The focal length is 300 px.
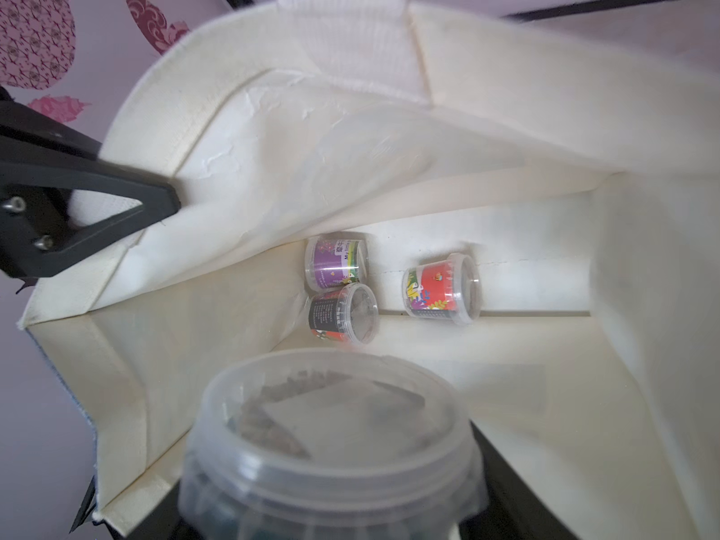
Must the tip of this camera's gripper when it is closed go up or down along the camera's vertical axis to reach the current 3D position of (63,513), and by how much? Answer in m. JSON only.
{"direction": "down", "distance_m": 0.379}

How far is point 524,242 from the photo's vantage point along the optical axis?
32.3cm

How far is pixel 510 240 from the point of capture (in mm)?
328

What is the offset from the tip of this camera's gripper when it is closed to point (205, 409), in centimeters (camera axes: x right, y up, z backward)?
(-3.5, 1.7, 2.3)

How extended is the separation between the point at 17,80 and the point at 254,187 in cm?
50.5

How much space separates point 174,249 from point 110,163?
5.6cm

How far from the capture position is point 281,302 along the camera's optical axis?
1.160 feet

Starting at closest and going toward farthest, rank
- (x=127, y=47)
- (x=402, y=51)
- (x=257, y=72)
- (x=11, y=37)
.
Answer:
(x=402, y=51) < (x=257, y=72) < (x=11, y=37) < (x=127, y=47)

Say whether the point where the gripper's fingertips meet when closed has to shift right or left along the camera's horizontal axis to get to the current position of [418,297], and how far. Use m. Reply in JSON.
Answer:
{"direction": "right", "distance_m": 0.065}

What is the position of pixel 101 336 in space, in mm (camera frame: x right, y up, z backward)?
(-171, -41, -195)

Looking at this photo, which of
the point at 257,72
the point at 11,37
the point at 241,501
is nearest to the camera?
the point at 241,501

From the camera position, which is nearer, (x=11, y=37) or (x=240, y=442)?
(x=240, y=442)

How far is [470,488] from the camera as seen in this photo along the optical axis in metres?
0.067

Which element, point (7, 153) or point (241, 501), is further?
point (7, 153)

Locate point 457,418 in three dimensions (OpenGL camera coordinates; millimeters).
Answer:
(28, -40, -89)

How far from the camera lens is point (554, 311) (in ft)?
1.040

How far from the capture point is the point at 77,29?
1.394ft

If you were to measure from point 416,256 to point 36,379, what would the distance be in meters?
0.636

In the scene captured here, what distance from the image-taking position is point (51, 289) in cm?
16.8

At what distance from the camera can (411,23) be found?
0.075 m

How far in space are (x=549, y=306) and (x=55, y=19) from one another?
0.729 metres

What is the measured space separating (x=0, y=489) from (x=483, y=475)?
78.6cm

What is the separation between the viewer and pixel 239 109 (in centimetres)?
12.9

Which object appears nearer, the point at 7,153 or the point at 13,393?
the point at 7,153

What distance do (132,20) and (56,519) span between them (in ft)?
2.758

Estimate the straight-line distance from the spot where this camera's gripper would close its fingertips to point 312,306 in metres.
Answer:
0.283

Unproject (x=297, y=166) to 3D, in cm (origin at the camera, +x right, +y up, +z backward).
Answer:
(-3.6, 5.5, -17.1)
